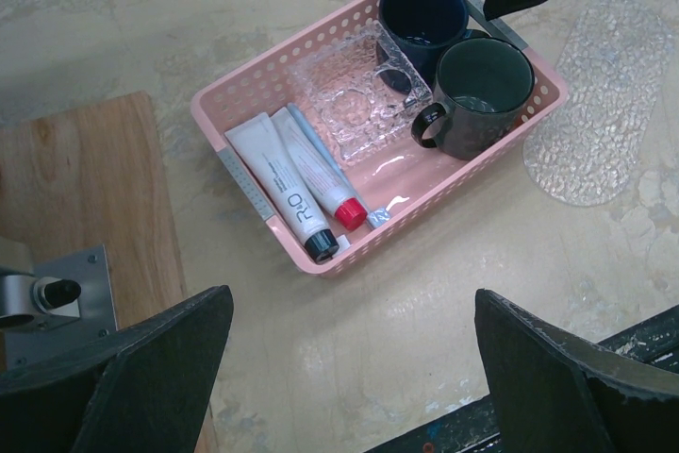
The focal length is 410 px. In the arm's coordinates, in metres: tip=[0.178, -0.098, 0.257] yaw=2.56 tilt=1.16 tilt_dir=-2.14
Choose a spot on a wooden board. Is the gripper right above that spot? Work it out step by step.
Wooden board: pixel (68, 181)
Spot straight below the gripper: (369, 339)
Offset right in the picture ≈ -0.319 m
Offset up in the picture ≈ 0.157 m
Picture right, in the arm's axes = (cos(yaw), sin(yaw)) = (cos(2.56), sin(2.56)) = (-0.836, 0.549)
Picture up, in the arm's axes = (-sin(yaw), cos(yaw)) = (-0.549, -0.836)
Move = offset right * picture right + offset up * picture up = -0.319 * (-0.836, 0.549) + 0.157 * (-0.549, -0.836) = (0.180, -0.306) m
Goal = tip + move = (0.178, -0.098) + (0.180, -0.306) = (0.358, -0.404) m
Distance to move = sqrt(0.180^2 + (-0.306)^2) = 0.355 m
Lined up (within 0.02 m)? 0.355 >= 0.02, so no
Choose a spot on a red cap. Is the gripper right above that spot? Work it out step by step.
Red cap: pixel (351, 212)
Spot straight below the gripper: (369, 339)
Offset right in the picture ≈ -0.017 m
Offset up in the picture ≈ 0.115 m
Picture right, in the arm's axes = (cos(yaw), sin(yaw)) = (cos(2.56), sin(2.56)) = (-0.836, 0.549)
Picture up, in the arm's axes = (-sin(yaw), cos(yaw)) = (-0.549, -0.836)
Move = offset right * picture right + offset up * picture up = -0.017 * (-0.836, 0.549) + 0.115 * (-0.549, -0.836) = (-0.049, -0.105) m
Goal = tip + move = (0.178, -0.098) + (-0.049, -0.105) = (0.129, -0.203) m
Distance to move = sqrt((-0.049)^2 + (-0.105)^2) = 0.116 m
Lined up (within 0.02 m)? 0.116 >= 0.02, so no
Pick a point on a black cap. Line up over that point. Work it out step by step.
Black cap: pixel (321, 245)
Spot straight below the gripper: (369, 339)
Offset right in the picture ≈ -0.044 m
Offset up in the picture ≈ 0.079 m
Picture right, in the arm's axes = (cos(yaw), sin(yaw)) = (cos(2.56), sin(2.56)) = (-0.836, 0.549)
Picture up, in the arm's axes = (-sin(yaw), cos(yaw)) = (-0.549, -0.836)
Move = offset right * picture right + offset up * picture up = -0.044 * (-0.836, 0.549) + 0.079 * (-0.549, -0.836) = (-0.007, -0.090) m
Goal = tip + move = (0.178, -0.098) + (-0.007, -0.090) = (0.171, -0.188) m
Distance to move = sqrt((-0.007)^2 + (-0.090)^2) = 0.090 m
Lined up already (within 0.02 m)? 0.090 >= 0.02, so no
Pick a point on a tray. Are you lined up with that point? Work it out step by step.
Tray: pixel (409, 175)
Spot straight below the gripper: (369, 339)
Offset right in the picture ≈ 0.042 m
Offset up in the picture ≈ 0.171 m
Picture right, in the arm's axes = (cos(yaw), sin(yaw)) = (cos(2.56), sin(2.56)) = (-0.836, 0.549)
Picture up, in the arm's axes = (-sin(yaw), cos(yaw)) = (-0.549, -0.836)
Move = offset right * picture right + offset up * picture up = 0.042 * (-0.836, 0.549) + 0.171 * (-0.549, -0.836) = (-0.129, -0.120) m
Goal = tip + move = (0.178, -0.098) + (-0.129, -0.120) = (0.049, -0.218) m
Distance to move = sqrt((-0.129)^2 + (-0.120)^2) = 0.176 m
Lined up (within 0.02 m)? 0.176 >= 0.02, so no
